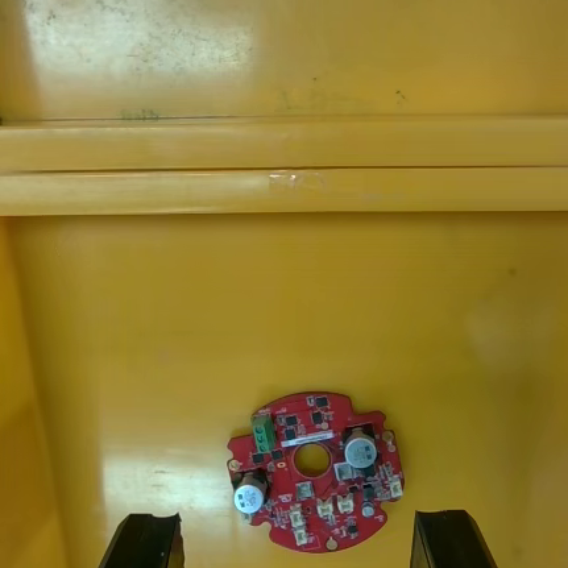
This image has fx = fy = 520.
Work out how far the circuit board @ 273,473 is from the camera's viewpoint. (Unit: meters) Approximately 0.278 meters.
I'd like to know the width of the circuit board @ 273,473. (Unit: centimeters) Around 8.7 centimeters, I'd say.
